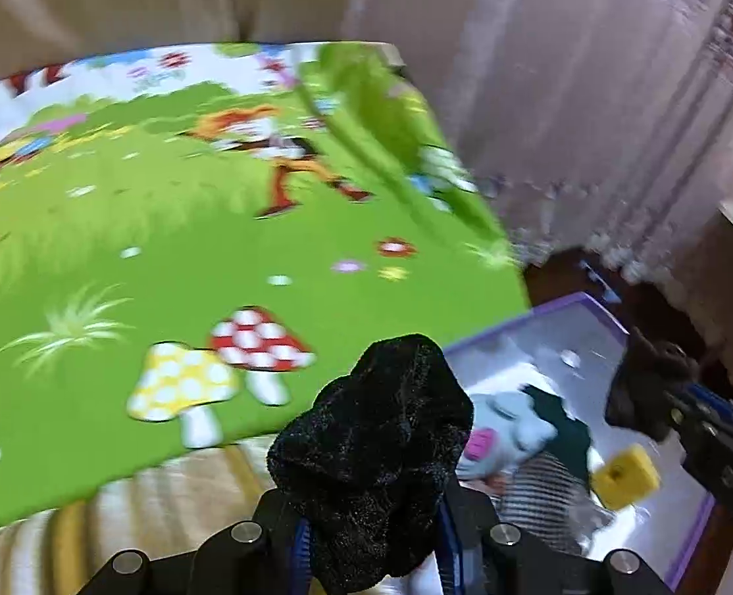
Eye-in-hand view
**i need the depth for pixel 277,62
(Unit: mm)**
578 millimeters or so.

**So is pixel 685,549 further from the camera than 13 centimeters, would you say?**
Yes.

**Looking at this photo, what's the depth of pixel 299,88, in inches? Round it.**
Looks like 21 inches.

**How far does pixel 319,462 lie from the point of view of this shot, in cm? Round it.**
About 8 centimeters.

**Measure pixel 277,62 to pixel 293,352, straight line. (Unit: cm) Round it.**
They're about 55 centimeters apart.

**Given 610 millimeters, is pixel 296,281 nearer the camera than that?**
Yes.

